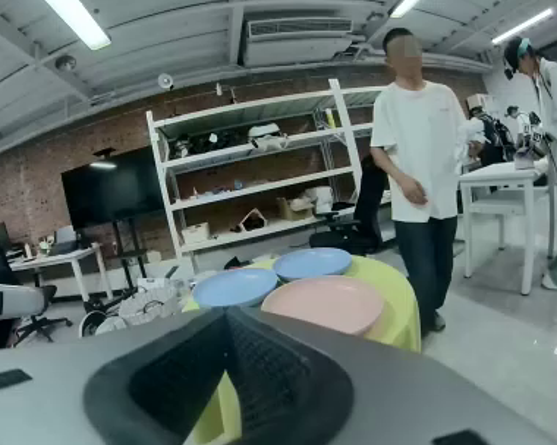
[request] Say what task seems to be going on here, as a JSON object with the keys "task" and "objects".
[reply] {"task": "handling plates on a round table", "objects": ["plates", "round table"]}
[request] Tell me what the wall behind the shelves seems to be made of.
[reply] It seems to be made of brick.
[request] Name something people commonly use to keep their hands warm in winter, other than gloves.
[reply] Mittens
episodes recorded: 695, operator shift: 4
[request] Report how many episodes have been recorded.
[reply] 695 episodes have been recorded.
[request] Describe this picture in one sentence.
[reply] A gripper-mounted camera looks over a small round table with three plates on it, in a workshop-like room where a person in a white T-shirt stands near white shelves and another person is at the right edge.
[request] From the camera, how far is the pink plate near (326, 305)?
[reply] Maybe 0.51 metres.
